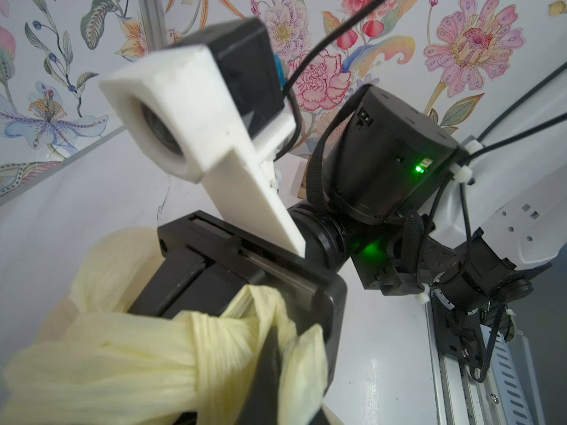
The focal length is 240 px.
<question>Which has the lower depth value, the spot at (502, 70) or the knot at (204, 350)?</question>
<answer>The knot at (204, 350).</answer>
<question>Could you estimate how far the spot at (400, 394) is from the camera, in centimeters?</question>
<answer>31.2 centimeters.</answer>
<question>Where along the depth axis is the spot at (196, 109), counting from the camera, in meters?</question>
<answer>0.062 meters.</answer>
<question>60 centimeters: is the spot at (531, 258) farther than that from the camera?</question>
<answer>No.</answer>
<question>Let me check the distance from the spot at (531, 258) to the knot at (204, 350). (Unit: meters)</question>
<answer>0.360 meters.</answer>
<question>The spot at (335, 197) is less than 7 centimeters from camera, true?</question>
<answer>No.</answer>
